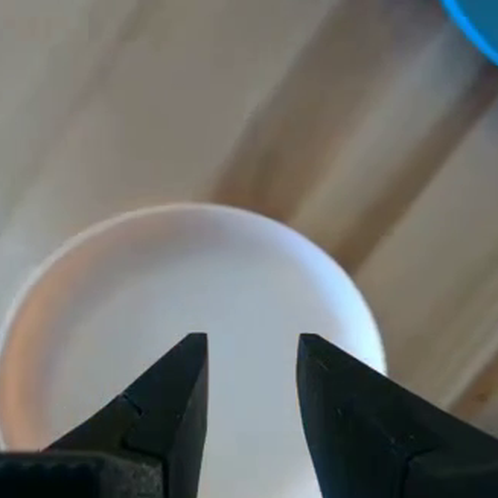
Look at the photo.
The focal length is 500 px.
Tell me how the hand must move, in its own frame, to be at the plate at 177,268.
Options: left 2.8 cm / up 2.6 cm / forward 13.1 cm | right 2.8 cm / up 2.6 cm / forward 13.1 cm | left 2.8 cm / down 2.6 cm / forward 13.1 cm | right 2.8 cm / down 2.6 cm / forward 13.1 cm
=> left 2.8 cm / down 2.6 cm / forward 13.1 cm
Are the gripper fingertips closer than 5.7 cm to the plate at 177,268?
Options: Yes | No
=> No
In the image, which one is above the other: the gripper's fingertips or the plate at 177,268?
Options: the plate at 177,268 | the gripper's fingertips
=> the plate at 177,268
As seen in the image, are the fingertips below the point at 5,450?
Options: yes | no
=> no
